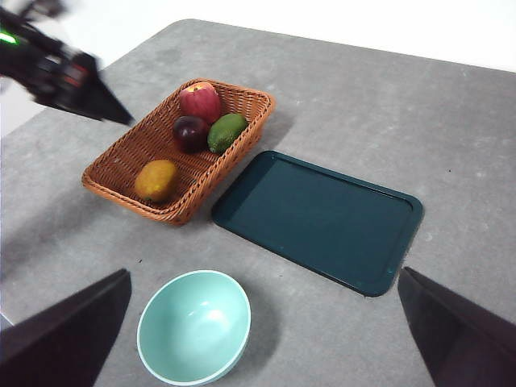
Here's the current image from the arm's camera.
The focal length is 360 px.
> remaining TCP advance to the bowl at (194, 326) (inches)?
9.3 inches.
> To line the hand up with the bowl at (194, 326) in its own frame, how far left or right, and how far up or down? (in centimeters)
8.2 centimeters to the left, 22.7 centimeters down.
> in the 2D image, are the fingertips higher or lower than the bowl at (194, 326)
Higher.
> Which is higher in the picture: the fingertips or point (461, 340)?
The fingertips.
